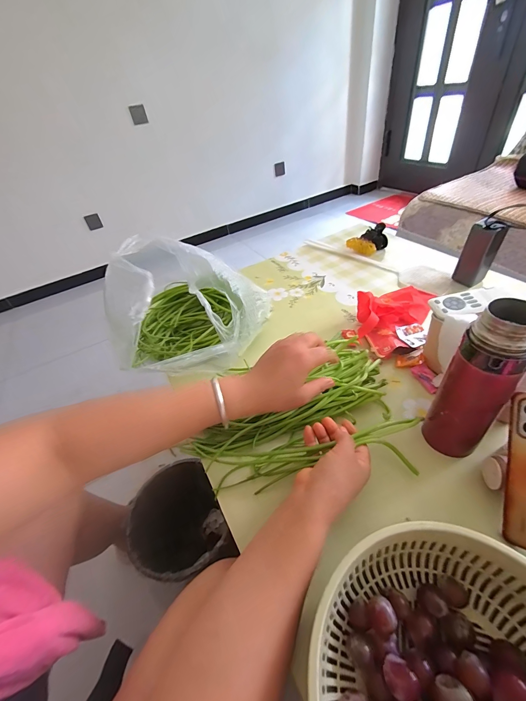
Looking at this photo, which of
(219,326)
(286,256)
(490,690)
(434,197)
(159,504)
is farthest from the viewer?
(434,197)

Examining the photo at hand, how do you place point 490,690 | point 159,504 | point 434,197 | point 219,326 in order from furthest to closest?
point 434,197
point 159,504
point 219,326
point 490,690

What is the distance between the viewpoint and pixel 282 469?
392 mm

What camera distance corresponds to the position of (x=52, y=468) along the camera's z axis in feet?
0.89

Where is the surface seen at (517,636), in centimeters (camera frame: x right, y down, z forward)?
(23.1, 26.0, 26.7)

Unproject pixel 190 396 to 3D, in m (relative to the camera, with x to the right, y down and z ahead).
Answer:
(-0.085, 0.054, 0.346)

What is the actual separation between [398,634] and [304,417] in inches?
9.54

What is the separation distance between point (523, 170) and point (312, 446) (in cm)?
155.3

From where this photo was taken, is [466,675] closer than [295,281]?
Yes

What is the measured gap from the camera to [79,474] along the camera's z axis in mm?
290

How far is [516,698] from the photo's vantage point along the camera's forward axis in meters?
0.22

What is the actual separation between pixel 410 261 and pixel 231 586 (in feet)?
2.75

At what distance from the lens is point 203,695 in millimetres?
233

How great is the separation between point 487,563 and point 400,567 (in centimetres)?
8.0

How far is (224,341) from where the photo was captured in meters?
0.53

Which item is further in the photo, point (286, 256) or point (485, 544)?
point (286, 256)

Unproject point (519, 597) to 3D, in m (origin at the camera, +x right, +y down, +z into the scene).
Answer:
(0.232, 0.223, 0.266)

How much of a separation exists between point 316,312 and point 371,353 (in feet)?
0.57

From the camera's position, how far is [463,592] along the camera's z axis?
28.5cm

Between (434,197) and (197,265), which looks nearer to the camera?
(197,265)

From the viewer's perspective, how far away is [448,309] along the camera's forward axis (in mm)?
453

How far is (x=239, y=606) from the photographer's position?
0.26m

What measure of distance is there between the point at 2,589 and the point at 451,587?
51.7 cm
